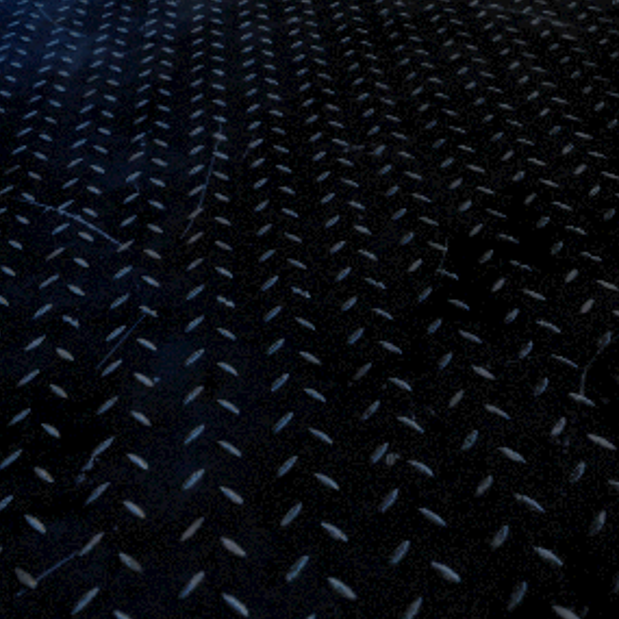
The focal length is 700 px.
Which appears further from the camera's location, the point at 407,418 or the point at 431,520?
the point at 407,418

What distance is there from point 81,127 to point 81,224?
322 millimetres

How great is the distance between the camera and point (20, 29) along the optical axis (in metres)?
1.79

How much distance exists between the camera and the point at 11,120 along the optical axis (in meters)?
1.52

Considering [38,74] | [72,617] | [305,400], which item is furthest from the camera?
[38,74]

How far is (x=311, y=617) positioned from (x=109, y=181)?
0.89m

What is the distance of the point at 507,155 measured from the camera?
1355 millimetres

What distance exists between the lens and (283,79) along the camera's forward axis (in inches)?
61.9

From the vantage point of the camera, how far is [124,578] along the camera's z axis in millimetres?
894

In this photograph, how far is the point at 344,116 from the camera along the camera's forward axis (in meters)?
1.47

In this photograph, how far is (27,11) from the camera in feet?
6.09

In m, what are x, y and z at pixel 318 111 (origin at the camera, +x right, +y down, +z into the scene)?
(0.02, -0.44, 1.48)

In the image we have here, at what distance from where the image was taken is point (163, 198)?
1.33 m

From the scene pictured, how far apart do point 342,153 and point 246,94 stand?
313 millimetres

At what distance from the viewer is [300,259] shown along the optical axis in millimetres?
1206

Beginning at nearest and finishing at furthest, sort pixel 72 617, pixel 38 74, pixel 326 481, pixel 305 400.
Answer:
pixel 72 617 → pixel 326 481 → pixel 305 400 → pixel 38 74

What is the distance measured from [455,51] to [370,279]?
774mm

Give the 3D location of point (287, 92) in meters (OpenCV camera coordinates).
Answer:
(-0.05, -0.50, 1.54)

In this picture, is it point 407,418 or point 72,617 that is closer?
point 72,617

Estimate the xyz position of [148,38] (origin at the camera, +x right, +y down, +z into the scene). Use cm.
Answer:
(-42, -71, 173)

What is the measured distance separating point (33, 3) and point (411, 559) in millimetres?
1787

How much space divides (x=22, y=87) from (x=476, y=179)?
1.08m
